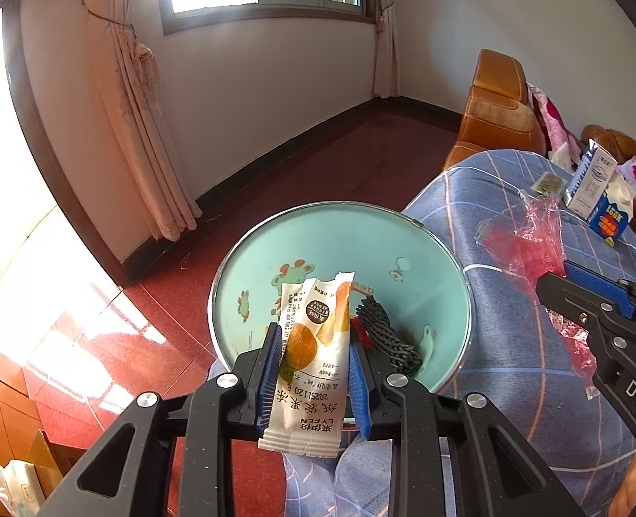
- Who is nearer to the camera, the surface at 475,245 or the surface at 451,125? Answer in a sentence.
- In this photo, of the surface at 475,245 and the surface at 451,125, the one closer to the camera is the surface at 475,245.
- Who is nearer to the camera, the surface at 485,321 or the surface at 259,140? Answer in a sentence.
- In this photo, of the surface at 485,321 and the surface at 259,140, the one closer to the camera is the surface at 485,321.
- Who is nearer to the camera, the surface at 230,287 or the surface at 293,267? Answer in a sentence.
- In this photo, of the surface at 230,287 and the surface at 293,267, the one closer to the camera is the surface at 230,287.
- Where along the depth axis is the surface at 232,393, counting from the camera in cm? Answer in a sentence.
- In this image, the depth of the surface at 232,393 is roughly 7.1cm.
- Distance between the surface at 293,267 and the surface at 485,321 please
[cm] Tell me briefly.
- Straight-line distance, the surface at 293,267 to the surface at 485,321: 22.2cm.
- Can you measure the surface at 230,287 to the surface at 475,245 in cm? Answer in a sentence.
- The straight-line distance between the surface at 230,287 and the surface at 475,245 is 23.5cm.
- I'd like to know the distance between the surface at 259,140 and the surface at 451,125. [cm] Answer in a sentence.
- Measured point to point, the surface at 259,140 and the surface at 451,125 are 188.0cm apart.
